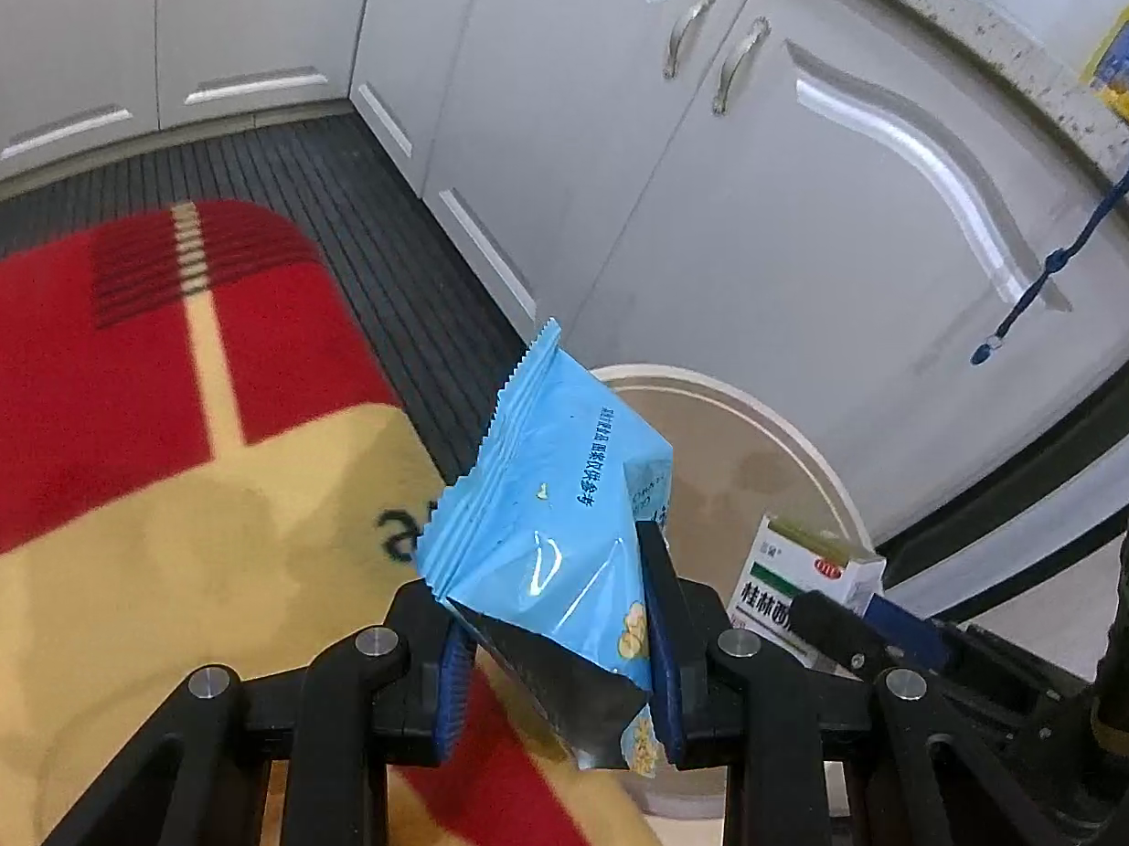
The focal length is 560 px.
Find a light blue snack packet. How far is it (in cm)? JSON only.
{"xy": [529, 547], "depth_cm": 9.3}
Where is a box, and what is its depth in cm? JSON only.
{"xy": [789, 564], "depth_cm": 19.5}
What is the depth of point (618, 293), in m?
0.68
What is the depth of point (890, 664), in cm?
13.5
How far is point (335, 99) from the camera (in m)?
1.15
